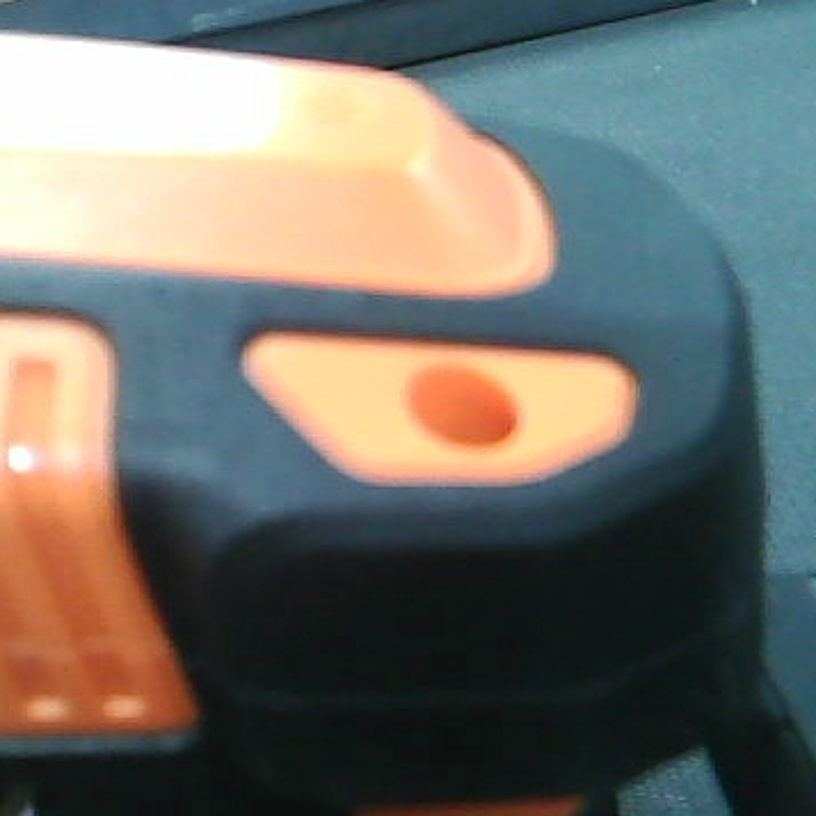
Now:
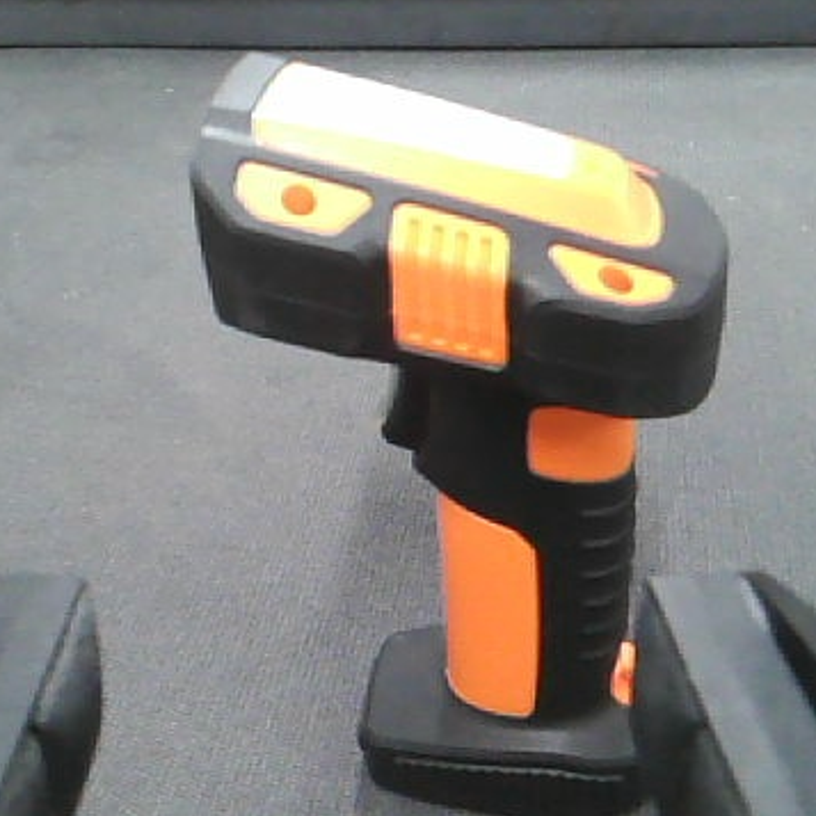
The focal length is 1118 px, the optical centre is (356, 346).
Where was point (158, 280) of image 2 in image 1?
out of view
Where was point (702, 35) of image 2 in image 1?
[442, 42]
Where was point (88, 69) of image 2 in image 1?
out of view
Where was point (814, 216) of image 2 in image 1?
hidden
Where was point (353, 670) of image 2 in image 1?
out of view
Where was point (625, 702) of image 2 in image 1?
out of view
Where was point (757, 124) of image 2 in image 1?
[526, 122]
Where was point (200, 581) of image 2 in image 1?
out of view
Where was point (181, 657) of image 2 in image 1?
out of view
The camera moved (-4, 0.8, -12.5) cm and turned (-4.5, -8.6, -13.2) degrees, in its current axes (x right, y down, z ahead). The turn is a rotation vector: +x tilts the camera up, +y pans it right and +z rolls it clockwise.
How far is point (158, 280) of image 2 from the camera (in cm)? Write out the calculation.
In image 1: out of view, so can't triangulate
Depth ≈ 52.4 cm
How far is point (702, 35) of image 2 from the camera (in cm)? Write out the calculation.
In image 1: (442, 42)
Lens distortion: small
Corrected for the turn = (442, 42) rotated by (4.5, 8.6, 13.2) degrees = (699, -15)
Disparity in y = -15 - 35 = -50 px
Pixels from centre = -15 - 346 = -361 px
Depth = (focal length * move down - pixels from centre * move ahead) / disparity = (1118 * 0.8 - (-361) * (-12.5)) / (-50) = (894.4 - 4512.5) / (-50) = -3618.1 / (-50) = 72.4 cm
